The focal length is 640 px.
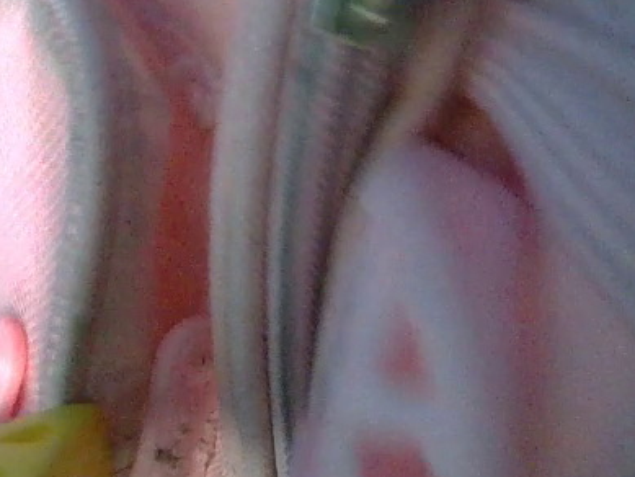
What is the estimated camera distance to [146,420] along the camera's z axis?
0.09m

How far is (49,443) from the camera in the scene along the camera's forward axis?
7.5 cm

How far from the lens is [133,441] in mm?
93

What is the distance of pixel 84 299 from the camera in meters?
0.09

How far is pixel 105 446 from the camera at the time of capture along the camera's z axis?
0.10 meters

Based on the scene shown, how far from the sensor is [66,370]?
0.09 m
